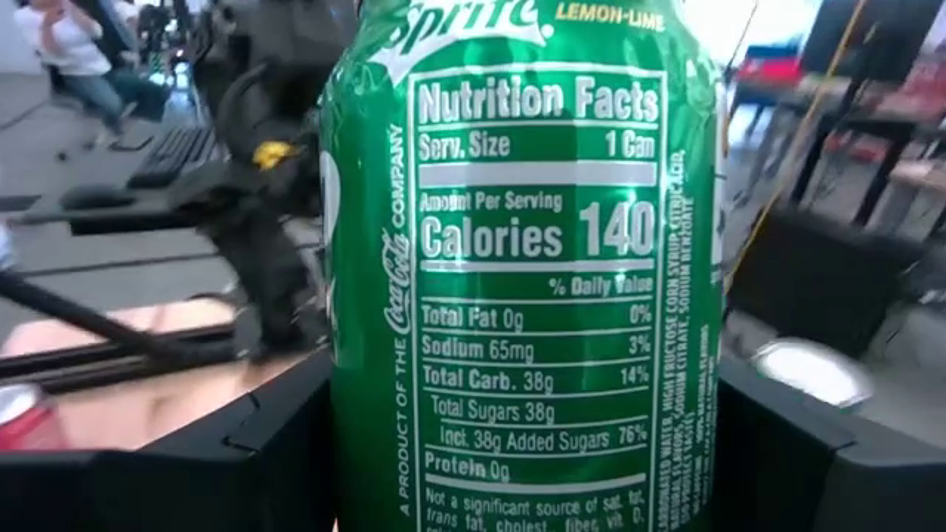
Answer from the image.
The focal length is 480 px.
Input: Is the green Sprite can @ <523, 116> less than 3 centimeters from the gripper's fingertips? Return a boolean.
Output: false
